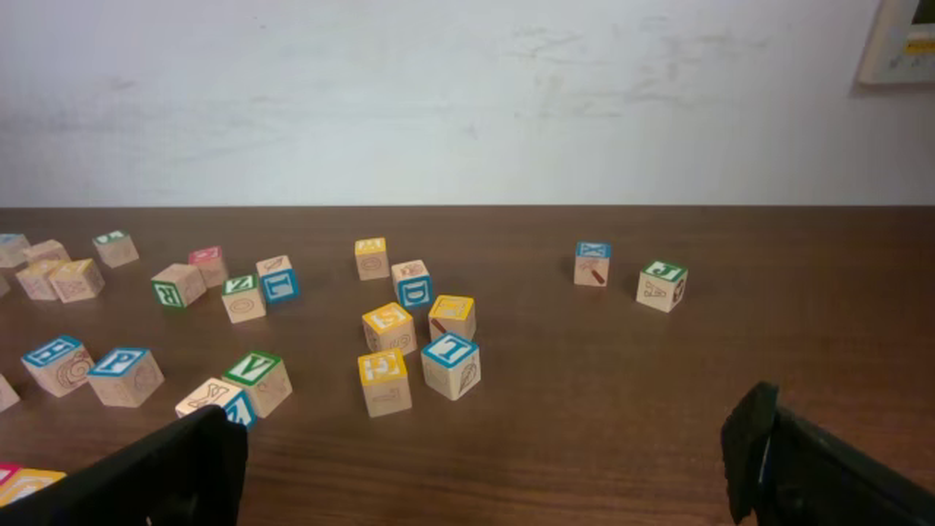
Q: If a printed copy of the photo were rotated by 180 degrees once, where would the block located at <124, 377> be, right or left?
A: right
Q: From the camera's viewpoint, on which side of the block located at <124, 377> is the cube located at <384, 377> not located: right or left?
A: left
